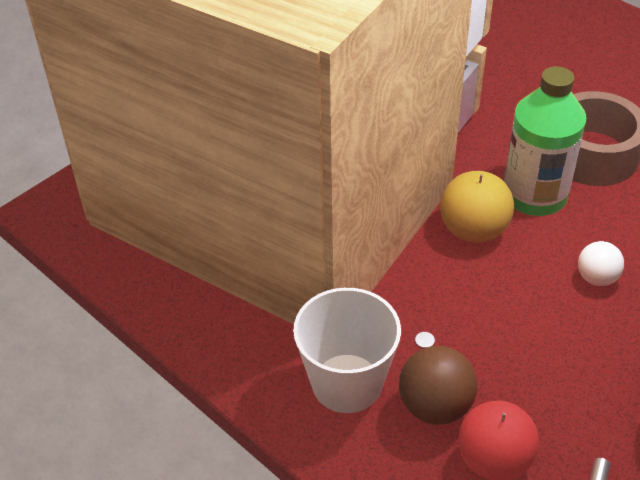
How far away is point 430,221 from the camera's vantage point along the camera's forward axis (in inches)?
40.18

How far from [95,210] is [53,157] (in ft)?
4.991

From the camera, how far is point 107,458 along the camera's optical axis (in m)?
1.869

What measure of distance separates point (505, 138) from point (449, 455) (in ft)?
1.357

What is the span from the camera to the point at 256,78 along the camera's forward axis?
2.401 ft

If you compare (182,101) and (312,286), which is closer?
(182,101)

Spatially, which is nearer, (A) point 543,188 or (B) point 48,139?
(A) point 543,188

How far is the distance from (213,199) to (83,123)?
0.482 ft

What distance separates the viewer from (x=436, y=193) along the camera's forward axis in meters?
1.018

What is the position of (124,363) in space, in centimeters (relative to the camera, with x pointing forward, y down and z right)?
(201.8, 25.3, -40.0)

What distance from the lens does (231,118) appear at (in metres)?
0.780

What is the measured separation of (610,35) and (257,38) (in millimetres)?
677

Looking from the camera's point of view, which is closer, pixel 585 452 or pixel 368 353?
pixel 585 452

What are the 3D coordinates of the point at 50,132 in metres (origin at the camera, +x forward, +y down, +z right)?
(2.513, -0.274, -0.687)

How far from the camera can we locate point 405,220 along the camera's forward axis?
96.4 centimetres

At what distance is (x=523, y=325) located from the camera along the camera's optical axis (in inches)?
36.48

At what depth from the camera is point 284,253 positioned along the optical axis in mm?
863

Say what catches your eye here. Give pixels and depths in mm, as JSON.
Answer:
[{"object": "ball", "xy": [601, 263], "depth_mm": 927}, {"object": "bottle", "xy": [545, 145], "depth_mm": 953}]
